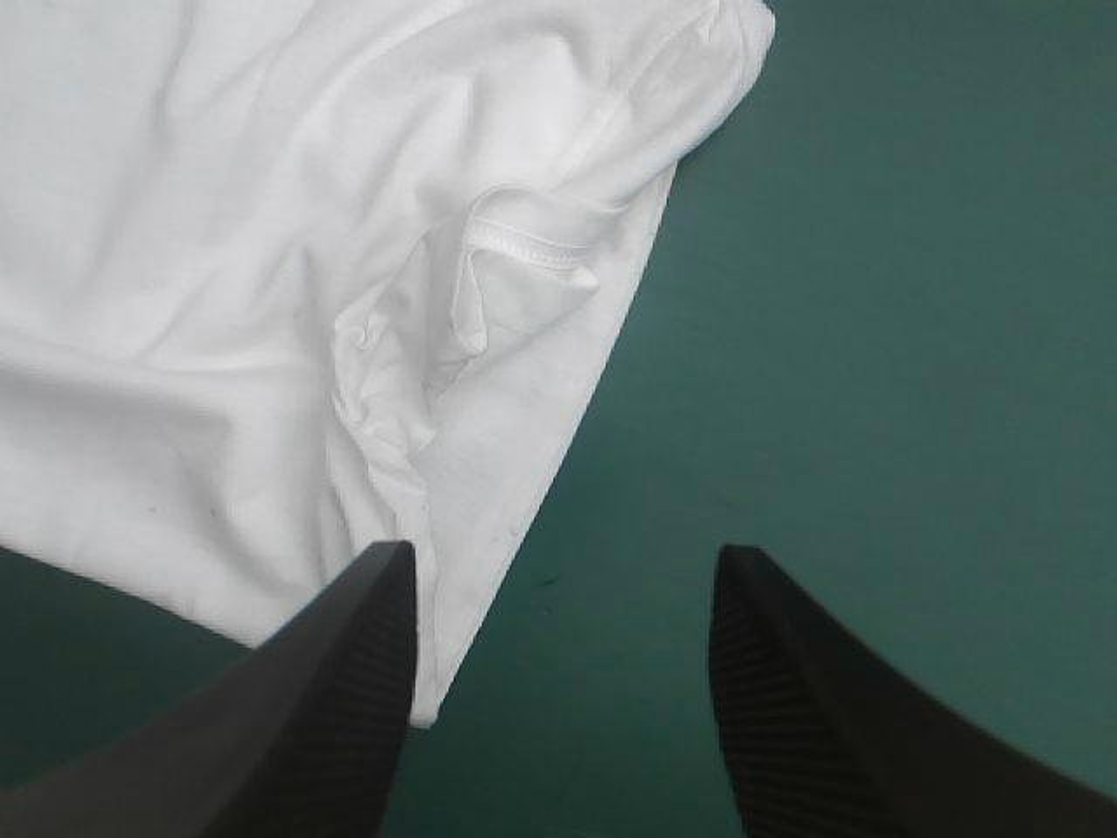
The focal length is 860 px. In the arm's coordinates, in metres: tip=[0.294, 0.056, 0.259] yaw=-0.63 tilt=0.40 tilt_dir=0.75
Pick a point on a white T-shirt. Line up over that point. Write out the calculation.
White T-shirt: at (194, 243)
Where the gripper would land: (519, 485)
Gap right in the image ≈ -0.107 m
Gap up in the image ≈ 0.079 m
Image right, in the arm's axes = (cos(yaw), sin(yaw)) = (cos(-0.63), sin(-0.63)) = (0.808, -0.589)
Image up, in the arm's axes = (-sin(yaw), cos(yaw)) = (0.589, 0.808)
Move = gap right × image right + gap up × image up = -0.107 × (0.808, -0.589) + 0.079 × (0.589, 0.808) = (-0.040, 0.127) m
New position = tip + move = (0.294, 0.056) + (-0.040, 0.127) = (0.254, 0.183) m
Length of the move = √((-0.040)² + 0.127²) = 0.133 m
Already lined up (within 0.02 m)? 0.133 ≥ 0.02, so no
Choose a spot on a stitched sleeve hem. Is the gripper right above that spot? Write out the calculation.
Stitched sleeve hem: at (522, 243)
Where the gripper would land: (519, 485)
Gap right in the image ≈ -0.001 m
Gap up in the image ≈ 0.078 m
Image right, in the arm's axes = (cos(yaw), sin(yaw)) = (cos(-0.63), sin(-0.63)) = (0.808, -0.589)
Image up, in the arm's axes = (-sin(yaw), cos(yaw)) = (0.589, 0.808)
Move = gap right × image right + gap up × image up = -0.001 × (0.808, -0.589) + 0.078 × (0.589, 0.808) = (0.045, 0.064) m
New position = tip + move = (0.294, 0.056) + (0.045, 0.064) = (0.339, 0.120) m
Length of the move = √(0.045² + 0.064²) = 0.078 m
Lined up (within 0.02 m)? 0.078 ≥ 0.02, so no
